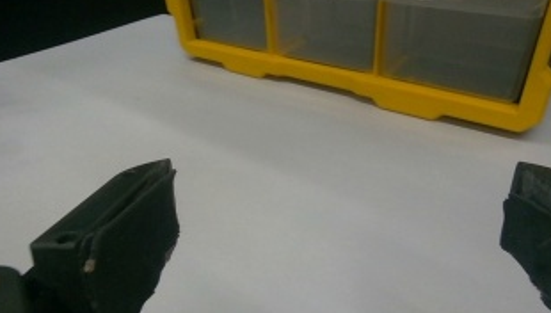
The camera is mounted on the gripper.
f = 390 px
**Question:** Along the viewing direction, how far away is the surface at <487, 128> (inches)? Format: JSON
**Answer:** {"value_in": 11.8}

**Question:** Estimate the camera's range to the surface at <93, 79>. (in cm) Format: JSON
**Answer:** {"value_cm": 45.4}

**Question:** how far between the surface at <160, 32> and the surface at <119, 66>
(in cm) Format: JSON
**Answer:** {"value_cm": 12.5}

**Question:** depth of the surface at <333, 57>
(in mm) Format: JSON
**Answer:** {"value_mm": 365}

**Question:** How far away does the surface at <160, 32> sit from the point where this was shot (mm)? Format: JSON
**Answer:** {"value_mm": 579}

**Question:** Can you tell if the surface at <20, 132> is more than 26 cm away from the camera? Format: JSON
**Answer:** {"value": true}

